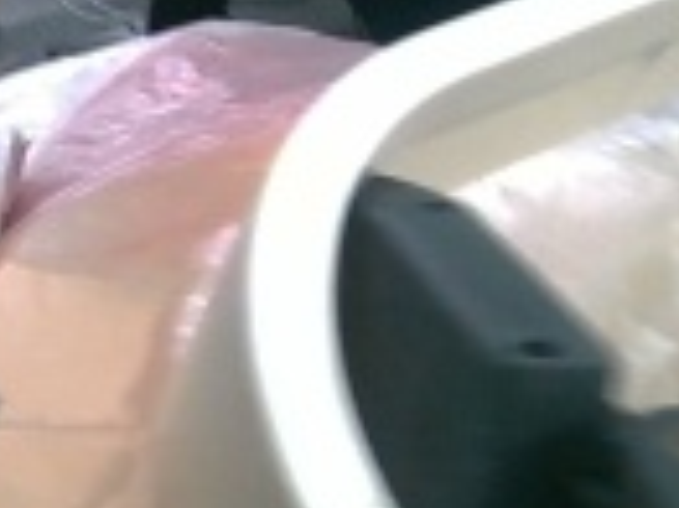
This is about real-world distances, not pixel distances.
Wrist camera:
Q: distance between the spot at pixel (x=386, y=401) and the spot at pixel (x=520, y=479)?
1.4 centimeters
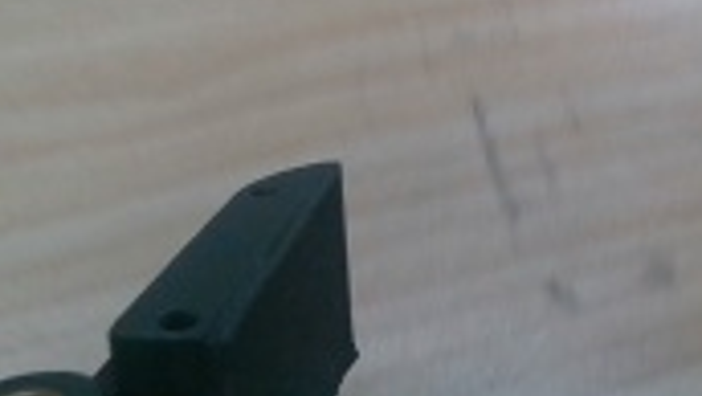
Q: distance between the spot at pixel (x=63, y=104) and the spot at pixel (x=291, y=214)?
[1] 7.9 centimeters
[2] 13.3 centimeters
[1]
